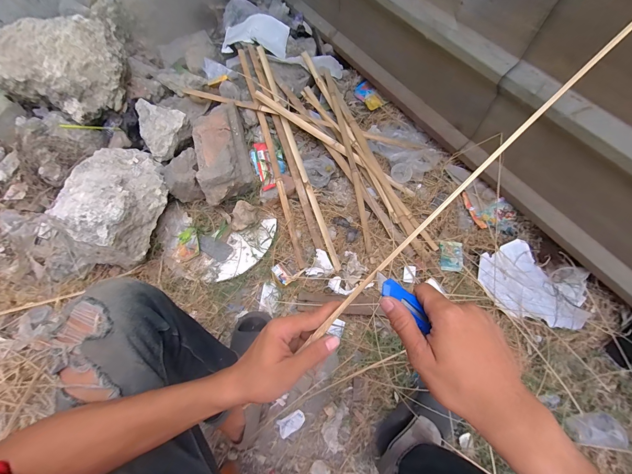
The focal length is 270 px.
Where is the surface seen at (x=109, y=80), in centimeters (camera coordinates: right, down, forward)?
(-66.1, -50.0, 87.9)

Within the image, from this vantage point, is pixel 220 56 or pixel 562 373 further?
pixel 220 56

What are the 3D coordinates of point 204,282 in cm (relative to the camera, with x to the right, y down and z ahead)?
(-33.6, 13.8, 83.0)

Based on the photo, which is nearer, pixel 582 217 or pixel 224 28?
pixel 582 217

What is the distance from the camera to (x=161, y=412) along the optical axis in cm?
29.4

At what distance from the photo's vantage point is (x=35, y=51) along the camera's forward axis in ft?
2.71

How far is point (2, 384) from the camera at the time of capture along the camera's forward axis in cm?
70.6

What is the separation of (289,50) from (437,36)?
24.77 inches

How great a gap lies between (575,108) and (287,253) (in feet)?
2.58

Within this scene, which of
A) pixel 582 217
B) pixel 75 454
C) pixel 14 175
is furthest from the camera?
pixel 14 175

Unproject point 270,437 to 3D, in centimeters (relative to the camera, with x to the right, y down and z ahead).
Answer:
(-11.4, 50.8, 69.5)

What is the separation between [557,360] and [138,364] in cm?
92.9

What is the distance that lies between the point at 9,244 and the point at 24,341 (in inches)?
12.71

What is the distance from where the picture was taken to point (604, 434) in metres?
0.63

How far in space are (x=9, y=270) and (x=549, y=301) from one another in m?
1.56

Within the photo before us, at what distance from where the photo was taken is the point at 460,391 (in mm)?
234

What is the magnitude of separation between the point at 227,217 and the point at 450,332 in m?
0.75

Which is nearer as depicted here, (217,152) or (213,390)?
(213,390)

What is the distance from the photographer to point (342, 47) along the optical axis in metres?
1.14

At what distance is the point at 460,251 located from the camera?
2.781 ft

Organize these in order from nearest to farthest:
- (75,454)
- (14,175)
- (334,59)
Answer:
(75,454)
(14,175)
(334,59)

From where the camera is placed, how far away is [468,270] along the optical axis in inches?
32.45

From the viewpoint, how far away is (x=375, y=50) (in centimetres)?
104.2
